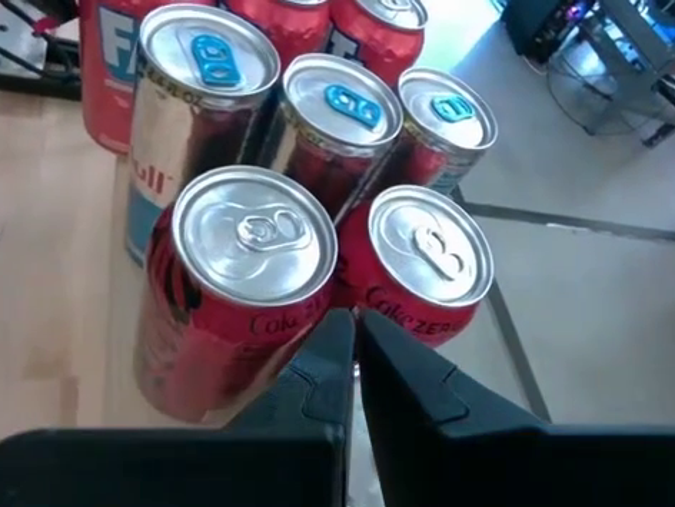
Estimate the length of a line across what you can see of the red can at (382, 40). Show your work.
Physical size ≈ 5.5 cm
Opposite edges: (330, 35), (421, 45)
Size in pixels = √((421 − 330)² + (45 − 35)²) = 92 px
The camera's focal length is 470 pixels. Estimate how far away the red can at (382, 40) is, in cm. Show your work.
Distance = focal length × physical size / size in pixels = 470 × 5.5 / 92 = 28.1 cm
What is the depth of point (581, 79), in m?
3.225
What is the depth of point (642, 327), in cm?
204.2
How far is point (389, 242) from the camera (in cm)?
16.7
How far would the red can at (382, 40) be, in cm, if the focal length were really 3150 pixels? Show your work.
Distance = focal length × physical size / size in pixels = 3150 × 5.5 / 92 = 188.3 cm
